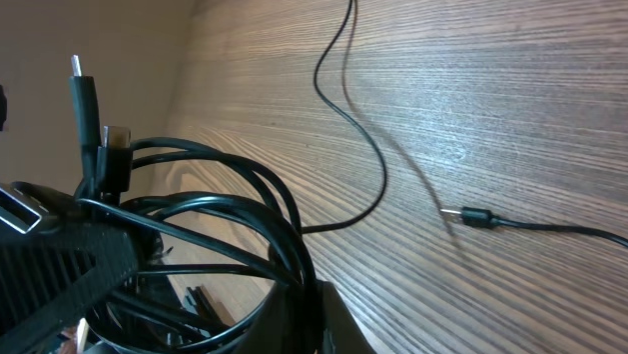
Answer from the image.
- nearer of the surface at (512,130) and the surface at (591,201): surface at (591,201)
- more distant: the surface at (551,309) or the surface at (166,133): surface at (166,133)
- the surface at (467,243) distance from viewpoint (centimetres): 20.3
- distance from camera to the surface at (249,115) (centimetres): 44.6
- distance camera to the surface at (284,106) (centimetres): 38.3
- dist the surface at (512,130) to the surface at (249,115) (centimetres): 33.2
